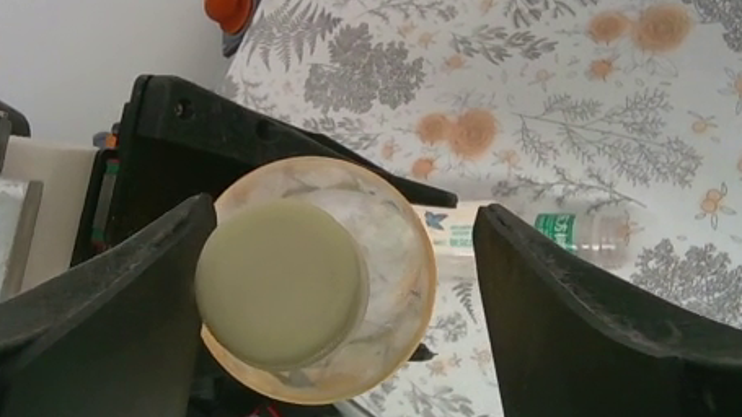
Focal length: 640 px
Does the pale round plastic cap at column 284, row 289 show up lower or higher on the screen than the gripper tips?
Lower.

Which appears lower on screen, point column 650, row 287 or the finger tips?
Point column 650, row 287.

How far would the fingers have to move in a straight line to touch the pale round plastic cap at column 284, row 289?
Roughly 0.039m.

